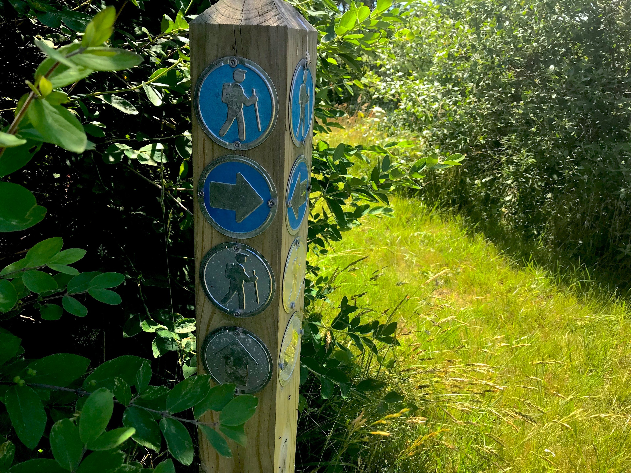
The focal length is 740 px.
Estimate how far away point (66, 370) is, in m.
0.640
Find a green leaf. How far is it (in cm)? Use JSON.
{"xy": [106, 59], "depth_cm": 49.1}
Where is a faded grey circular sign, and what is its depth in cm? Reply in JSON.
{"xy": [237, 279], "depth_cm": 79.1}
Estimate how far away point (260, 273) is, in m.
0.782
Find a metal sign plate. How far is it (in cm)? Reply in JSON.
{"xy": [236, 103], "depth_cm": 74.0}
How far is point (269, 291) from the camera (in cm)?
78.4
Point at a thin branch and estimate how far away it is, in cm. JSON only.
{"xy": [161, 189], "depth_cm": 94.0}
